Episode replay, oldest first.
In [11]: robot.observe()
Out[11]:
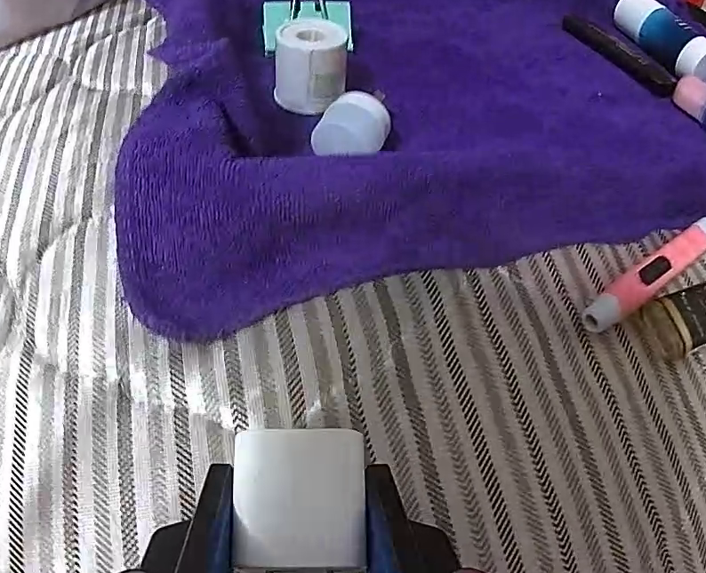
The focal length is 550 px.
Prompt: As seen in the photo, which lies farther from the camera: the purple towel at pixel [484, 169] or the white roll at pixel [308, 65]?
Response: the white roll

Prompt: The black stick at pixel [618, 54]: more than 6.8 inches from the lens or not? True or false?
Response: true

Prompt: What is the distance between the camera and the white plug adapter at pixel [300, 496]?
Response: 3.8 inches

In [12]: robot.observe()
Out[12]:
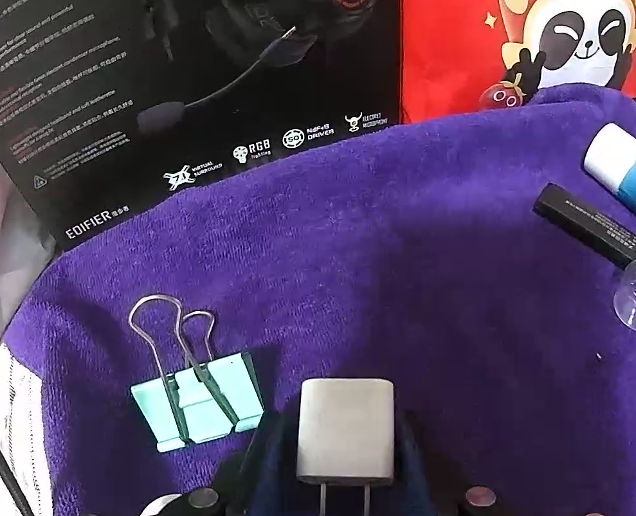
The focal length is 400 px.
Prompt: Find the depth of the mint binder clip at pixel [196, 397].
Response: 4.6 inches

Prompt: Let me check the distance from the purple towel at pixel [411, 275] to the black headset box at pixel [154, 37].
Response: 5.9 inches

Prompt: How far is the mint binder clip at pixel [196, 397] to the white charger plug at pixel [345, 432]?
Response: 2.0 inches

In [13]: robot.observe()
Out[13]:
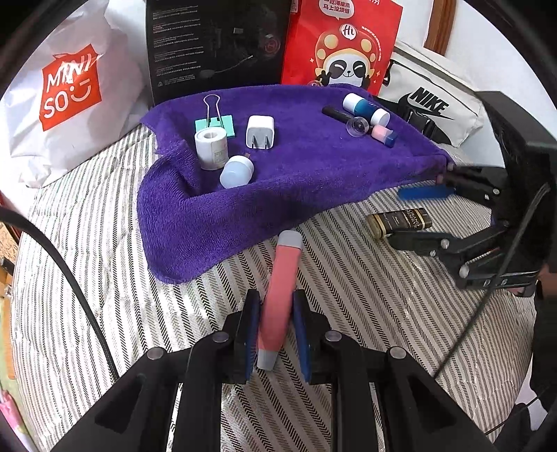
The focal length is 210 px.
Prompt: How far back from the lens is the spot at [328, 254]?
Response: 5.9 inches

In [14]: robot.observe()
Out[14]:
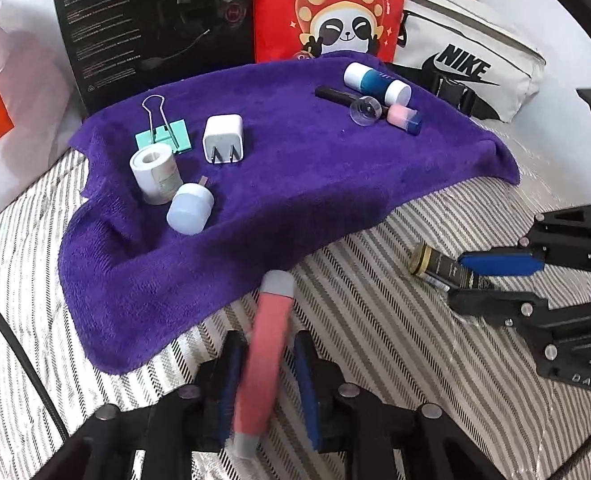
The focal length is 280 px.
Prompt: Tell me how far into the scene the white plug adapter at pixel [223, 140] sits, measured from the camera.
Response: 6.9 inches

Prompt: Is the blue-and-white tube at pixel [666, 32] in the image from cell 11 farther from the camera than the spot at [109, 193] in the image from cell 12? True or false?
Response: true

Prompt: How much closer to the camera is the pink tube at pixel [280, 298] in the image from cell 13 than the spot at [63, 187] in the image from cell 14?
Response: 2.6 inches

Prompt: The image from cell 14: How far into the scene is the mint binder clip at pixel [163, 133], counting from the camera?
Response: 7.3 inches

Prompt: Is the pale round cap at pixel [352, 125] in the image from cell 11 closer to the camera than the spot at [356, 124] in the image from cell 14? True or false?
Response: true

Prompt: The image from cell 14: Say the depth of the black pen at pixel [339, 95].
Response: 10.2 inches

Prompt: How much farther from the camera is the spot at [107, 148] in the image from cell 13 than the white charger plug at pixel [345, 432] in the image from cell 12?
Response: 4.3 inches

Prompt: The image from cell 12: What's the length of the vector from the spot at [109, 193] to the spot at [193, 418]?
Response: 5.0 inches

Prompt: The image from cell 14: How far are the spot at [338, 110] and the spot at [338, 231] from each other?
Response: 6.6 inches

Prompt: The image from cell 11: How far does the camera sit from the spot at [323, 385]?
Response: 5.8 inches

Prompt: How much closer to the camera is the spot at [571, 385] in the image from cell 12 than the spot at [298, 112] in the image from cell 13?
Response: 5.9 inches

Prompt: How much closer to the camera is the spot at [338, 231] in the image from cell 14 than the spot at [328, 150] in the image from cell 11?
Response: 1.3 inches

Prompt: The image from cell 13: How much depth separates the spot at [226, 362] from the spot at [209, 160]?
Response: 4.0 inches

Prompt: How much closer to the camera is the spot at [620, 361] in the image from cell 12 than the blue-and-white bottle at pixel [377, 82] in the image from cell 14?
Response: 5.6 inches

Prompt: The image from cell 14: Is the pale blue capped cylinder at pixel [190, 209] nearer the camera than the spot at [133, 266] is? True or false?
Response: false

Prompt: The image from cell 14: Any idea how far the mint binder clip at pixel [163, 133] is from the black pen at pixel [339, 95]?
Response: 7.1 inches

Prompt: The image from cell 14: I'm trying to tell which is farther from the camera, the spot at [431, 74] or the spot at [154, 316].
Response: the spot at [431, 74]

